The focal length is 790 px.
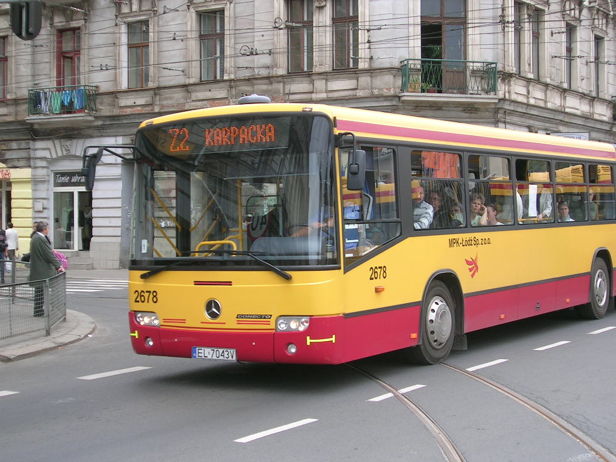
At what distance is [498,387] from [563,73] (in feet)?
78.6

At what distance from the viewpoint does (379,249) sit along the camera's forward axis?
8500 millimetres

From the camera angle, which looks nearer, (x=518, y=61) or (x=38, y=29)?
(x=38, y=29)

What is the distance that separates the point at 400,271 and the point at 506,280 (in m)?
2.75

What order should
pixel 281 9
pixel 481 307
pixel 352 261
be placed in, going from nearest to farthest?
pixel 352 261 < pixel 481 307 < pixel 281 9

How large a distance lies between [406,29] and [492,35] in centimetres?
295

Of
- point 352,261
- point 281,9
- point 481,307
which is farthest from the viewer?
point 281,9

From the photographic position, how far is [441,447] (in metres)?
5.90

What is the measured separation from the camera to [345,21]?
2561 centimetres

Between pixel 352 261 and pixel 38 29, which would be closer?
pixel 352 261

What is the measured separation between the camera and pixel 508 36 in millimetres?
25797

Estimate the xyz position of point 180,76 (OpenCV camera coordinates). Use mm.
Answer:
(-4574, -5522, 28156)

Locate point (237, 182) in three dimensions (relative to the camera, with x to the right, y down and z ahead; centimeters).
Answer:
(-72, -49, 800)

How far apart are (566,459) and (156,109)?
24.5 meters

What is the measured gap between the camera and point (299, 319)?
7641 millimetres

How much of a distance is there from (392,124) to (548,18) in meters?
22.1

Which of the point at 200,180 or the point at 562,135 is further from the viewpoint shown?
the point at 562,135

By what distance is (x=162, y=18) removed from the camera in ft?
93.6

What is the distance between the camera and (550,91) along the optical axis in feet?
92.8

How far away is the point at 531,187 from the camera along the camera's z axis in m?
11.8

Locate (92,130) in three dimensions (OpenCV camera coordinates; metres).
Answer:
(-8.11, -3.80, 29.66)

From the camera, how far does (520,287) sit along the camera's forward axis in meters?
11.2

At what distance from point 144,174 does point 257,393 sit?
266 cm
